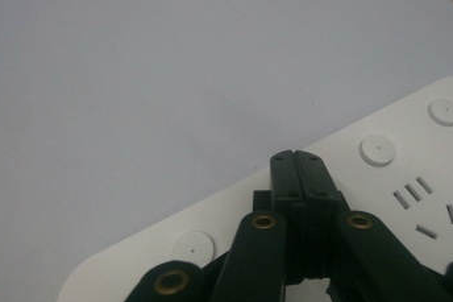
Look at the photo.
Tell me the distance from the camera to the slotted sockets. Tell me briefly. 0.111 m, roughly.
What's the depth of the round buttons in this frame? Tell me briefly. It's 0.120 m away.
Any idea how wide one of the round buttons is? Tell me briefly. One of the round buttons: about 0.015 m.
